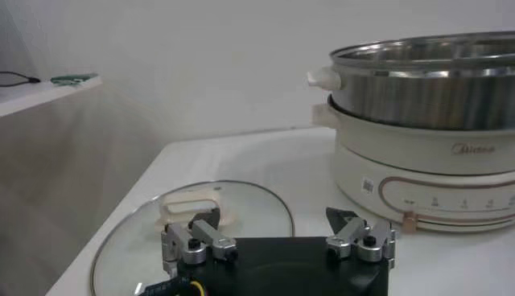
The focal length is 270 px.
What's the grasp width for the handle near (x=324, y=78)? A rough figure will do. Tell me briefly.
A grasp on the handle near (x=324, y=78) requires a jaw opening of about 2 in.

